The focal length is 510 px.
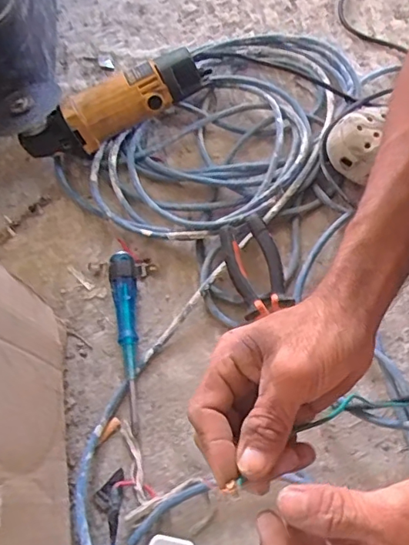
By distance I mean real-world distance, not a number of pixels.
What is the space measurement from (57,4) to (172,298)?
526 millimetres

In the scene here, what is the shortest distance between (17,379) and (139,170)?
1.049 feet

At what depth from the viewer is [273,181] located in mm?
596

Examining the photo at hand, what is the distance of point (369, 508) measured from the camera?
237 mm

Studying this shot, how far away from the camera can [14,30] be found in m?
0.620

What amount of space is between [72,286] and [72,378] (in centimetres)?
10.8

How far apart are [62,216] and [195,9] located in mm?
393

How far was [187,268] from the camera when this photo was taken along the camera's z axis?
59.5cm

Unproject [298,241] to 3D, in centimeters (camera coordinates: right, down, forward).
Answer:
(11.0, -3.6, 57.9)

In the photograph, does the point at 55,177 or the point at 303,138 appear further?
the point at 55,177

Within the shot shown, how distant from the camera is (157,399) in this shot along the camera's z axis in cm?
52.5

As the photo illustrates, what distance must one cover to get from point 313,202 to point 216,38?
12.57 inches

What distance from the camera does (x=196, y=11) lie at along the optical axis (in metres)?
0.778

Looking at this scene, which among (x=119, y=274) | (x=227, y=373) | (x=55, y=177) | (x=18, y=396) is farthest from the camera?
(x=55, y=177)

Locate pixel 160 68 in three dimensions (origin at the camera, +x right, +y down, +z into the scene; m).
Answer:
(-0.051, -0.247, 0.623)

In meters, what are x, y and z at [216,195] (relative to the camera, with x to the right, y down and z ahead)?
(0.015, -0.093, 0.612)

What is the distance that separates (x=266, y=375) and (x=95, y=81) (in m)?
0.600

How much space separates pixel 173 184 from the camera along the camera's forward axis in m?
0.649

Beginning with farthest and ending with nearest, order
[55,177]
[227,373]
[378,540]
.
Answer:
[55,177]
[227,373]
[378,540]

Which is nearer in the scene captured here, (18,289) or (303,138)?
(18,289)

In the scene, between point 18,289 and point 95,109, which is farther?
point 95,109

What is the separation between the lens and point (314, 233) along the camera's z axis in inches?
23.02

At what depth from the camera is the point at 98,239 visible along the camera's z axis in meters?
0.626
